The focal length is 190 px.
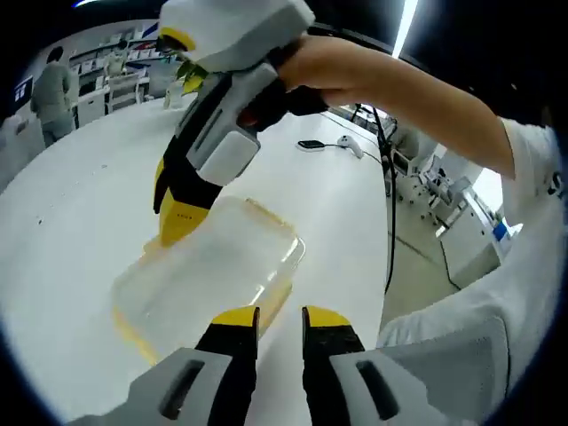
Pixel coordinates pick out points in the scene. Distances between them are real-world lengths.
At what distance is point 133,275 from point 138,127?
56.7 centimetres

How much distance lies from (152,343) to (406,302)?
1.614 m

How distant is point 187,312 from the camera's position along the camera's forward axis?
0.168 meters

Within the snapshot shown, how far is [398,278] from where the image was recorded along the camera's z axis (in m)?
1.304

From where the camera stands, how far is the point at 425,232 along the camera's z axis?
75.84 inches

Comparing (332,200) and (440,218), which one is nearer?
(332,200)

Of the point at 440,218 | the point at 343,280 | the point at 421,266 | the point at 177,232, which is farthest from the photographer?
the point at 440,218

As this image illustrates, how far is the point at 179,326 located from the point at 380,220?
1.364ft

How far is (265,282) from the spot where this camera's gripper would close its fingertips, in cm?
10.1

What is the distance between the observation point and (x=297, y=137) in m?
0.623

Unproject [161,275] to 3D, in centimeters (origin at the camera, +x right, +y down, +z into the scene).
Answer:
(-14.6, 6.7, 18.6)

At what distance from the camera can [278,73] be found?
80mm

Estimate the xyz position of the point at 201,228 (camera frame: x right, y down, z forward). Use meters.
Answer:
(-0.115, 0.012, 0.251)

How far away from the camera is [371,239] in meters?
0.326

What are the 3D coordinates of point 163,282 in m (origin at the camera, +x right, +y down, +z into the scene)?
(-0.139, 0.074, 0.182)

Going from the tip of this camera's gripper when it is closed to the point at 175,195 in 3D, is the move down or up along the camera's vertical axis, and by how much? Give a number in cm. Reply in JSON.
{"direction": "up", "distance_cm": 6.6}

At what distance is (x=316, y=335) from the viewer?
7.7 centimetres

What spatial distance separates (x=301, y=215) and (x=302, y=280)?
124 mm

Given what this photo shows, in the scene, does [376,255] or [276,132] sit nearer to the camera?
[376,255]

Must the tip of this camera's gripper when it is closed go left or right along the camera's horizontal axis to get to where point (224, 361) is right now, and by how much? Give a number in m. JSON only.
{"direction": "left", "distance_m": 0.018}

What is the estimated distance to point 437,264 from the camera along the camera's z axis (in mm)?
1562

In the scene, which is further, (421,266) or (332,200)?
(421,266)

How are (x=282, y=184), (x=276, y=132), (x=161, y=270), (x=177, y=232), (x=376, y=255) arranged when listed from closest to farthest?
(x=177, y=232) → (x=161, y=270) → (x=376, y=255) → (x=282, y=184) → (x=276, y=132)

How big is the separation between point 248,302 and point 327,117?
1270 millimetres

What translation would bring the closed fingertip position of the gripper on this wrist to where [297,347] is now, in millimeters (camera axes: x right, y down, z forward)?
(20, 89, 46)

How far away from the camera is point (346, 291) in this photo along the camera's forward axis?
0.772 ft

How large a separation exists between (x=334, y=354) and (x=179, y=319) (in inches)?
6.76
